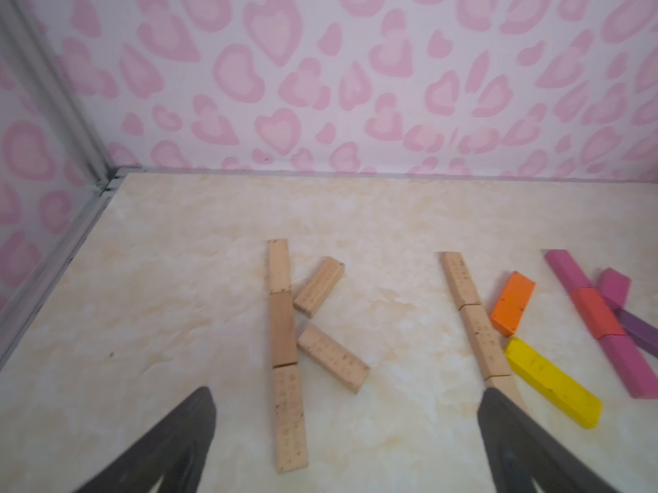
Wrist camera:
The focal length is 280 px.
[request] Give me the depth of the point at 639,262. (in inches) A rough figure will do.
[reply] ~15 inches
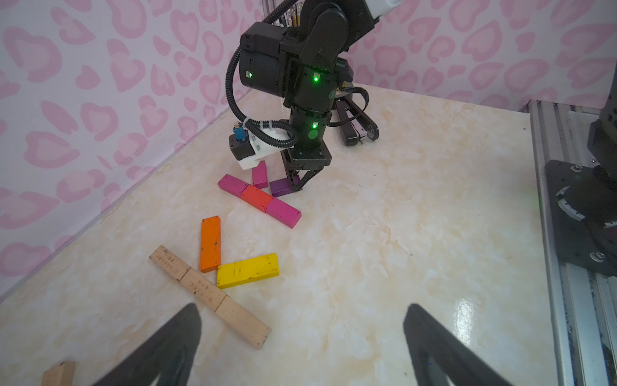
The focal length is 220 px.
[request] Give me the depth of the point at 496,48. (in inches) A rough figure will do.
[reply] ~19 inches
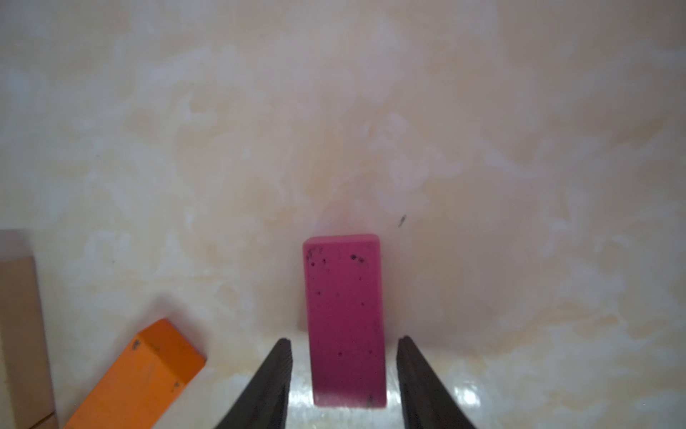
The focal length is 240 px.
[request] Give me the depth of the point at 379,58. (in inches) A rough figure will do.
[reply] ~4 inches
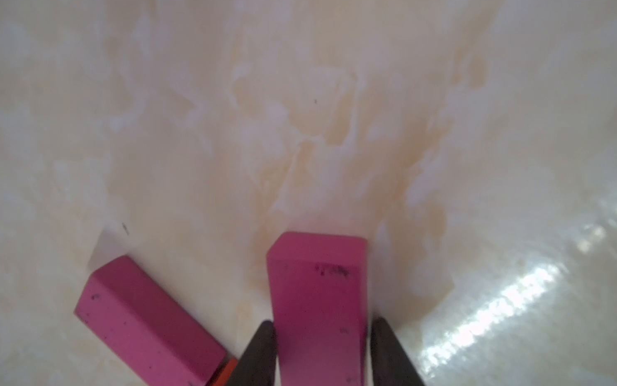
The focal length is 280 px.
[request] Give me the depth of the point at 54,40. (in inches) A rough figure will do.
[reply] ~4 inches
